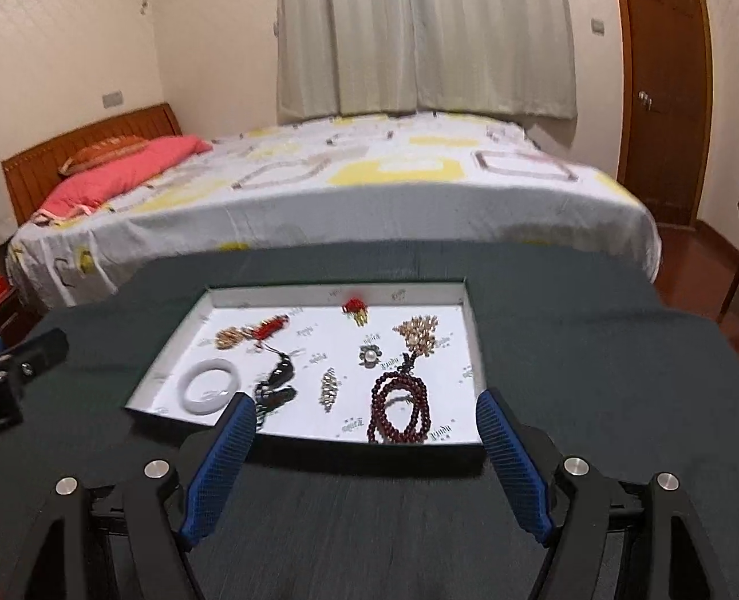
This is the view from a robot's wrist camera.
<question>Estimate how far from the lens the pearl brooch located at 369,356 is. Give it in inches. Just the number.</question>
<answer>13.3</answer>
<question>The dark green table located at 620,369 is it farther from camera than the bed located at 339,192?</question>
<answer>no</answer>
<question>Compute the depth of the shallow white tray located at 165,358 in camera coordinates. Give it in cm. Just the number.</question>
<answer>33.7</answer>
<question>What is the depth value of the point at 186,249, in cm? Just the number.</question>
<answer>68.5</answer>
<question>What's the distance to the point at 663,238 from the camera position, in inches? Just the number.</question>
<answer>63.3</answer>
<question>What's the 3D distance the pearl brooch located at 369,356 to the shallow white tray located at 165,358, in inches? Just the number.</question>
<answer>8.9</answer>
